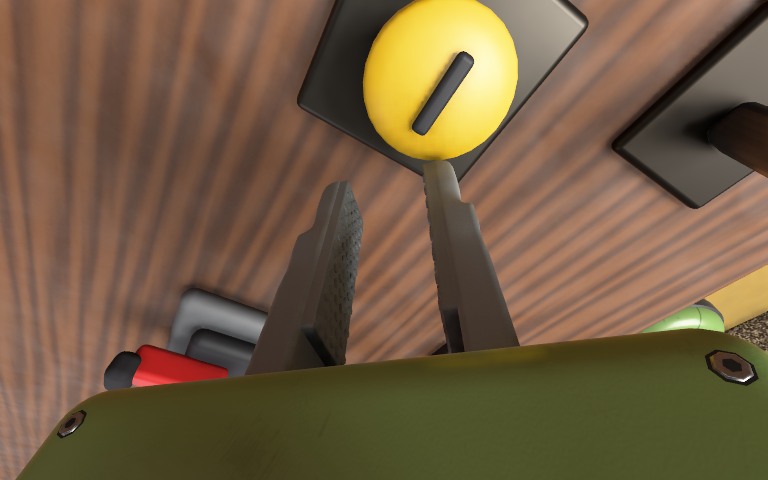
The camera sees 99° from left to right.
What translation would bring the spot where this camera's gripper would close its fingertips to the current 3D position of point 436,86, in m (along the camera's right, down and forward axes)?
(0.014, -0.023, -0.038)

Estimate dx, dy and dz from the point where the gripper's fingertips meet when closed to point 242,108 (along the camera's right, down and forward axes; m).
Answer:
(-0.072, -0.037, 0.013)

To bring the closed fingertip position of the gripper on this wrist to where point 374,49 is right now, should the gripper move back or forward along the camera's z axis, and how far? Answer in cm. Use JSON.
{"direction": "back", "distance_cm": 4.1}

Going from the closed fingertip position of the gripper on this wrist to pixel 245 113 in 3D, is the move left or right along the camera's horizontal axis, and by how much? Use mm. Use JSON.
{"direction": "left", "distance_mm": 71}

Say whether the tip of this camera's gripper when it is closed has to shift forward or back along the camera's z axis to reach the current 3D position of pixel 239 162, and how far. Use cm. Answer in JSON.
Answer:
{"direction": "forward", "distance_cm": 3.2}

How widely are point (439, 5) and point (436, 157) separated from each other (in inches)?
1.86

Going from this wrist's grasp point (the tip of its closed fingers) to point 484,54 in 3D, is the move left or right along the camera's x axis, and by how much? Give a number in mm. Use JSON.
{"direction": "right", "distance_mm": 27}

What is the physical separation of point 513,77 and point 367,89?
4.8cm

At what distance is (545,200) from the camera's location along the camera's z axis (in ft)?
0.603

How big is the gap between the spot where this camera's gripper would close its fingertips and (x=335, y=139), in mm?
43

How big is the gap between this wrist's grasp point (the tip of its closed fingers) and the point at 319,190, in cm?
5.7

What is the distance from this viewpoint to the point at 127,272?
233 millimetres

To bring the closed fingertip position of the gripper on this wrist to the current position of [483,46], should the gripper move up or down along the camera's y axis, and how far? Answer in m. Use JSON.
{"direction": "up", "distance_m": 0.031}

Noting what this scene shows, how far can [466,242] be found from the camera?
83mm

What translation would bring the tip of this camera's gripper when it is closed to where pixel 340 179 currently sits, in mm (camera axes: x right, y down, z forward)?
(-27, -7, 36)

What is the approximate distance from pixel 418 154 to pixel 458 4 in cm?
4.7

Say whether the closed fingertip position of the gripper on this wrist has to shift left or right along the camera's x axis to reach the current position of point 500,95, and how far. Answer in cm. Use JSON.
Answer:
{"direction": "right", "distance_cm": 3.5}

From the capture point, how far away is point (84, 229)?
0.685 ft

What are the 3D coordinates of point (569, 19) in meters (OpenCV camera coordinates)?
(0.071, -0.084, 0.124)

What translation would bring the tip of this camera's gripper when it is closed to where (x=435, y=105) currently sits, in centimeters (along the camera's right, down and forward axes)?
(1.3, -1.7, -3.9)
